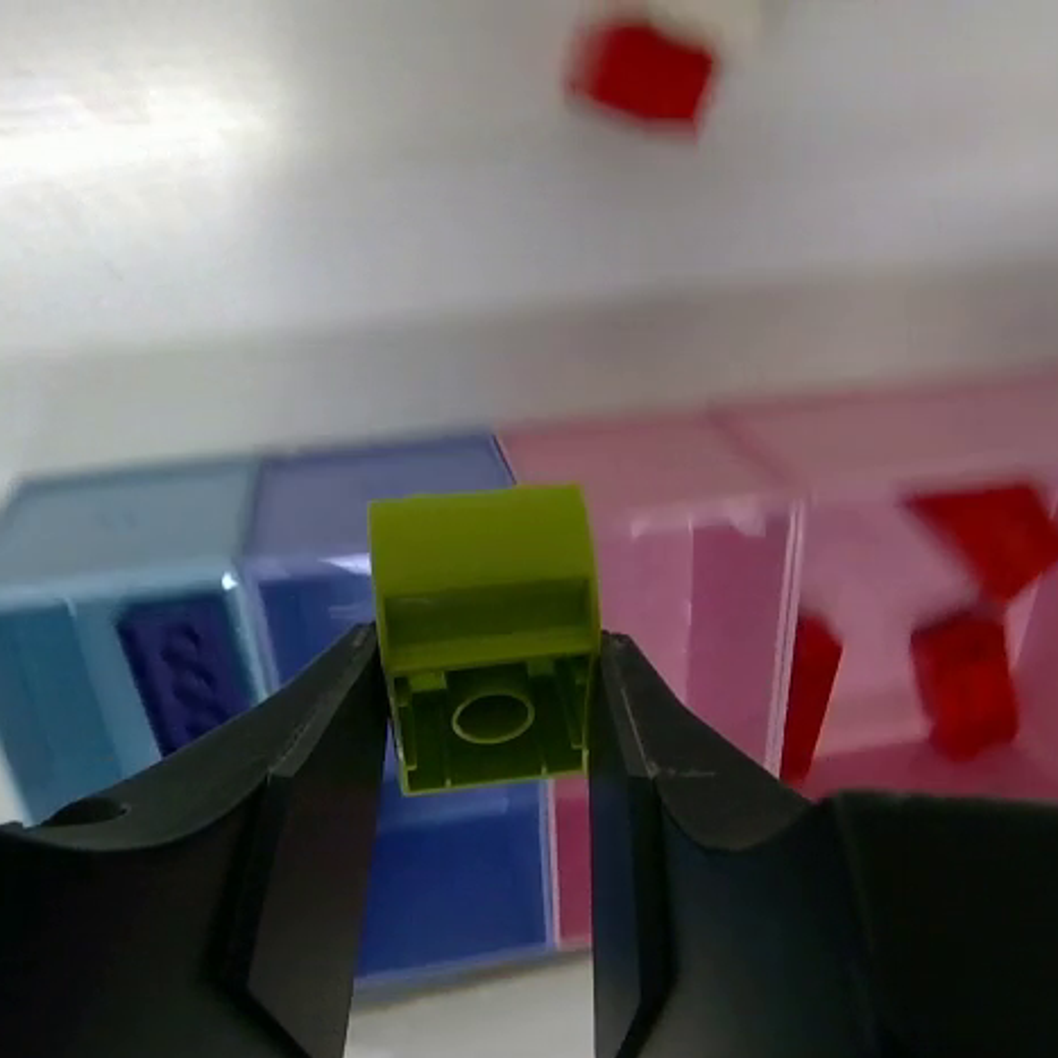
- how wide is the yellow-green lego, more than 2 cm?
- yes
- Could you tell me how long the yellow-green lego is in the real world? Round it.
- ~5 cm
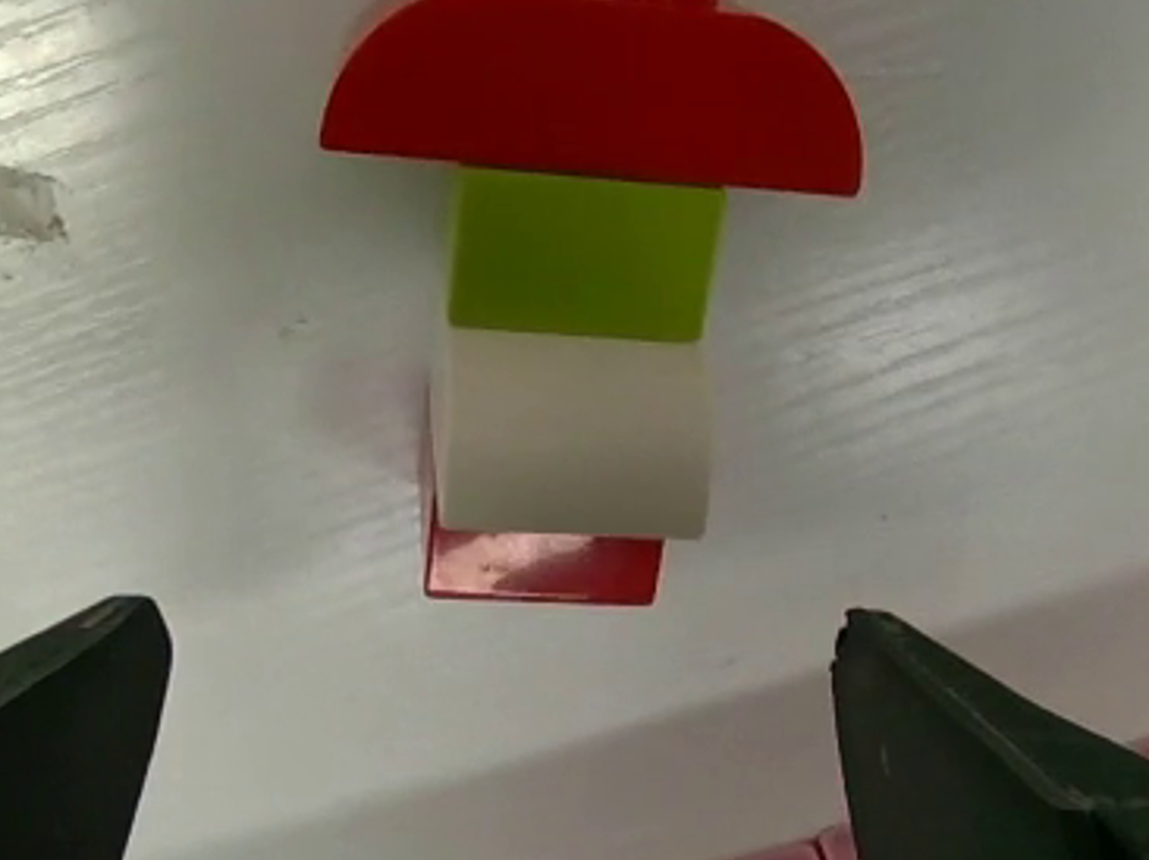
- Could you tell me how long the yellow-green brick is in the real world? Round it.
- ~3 cm
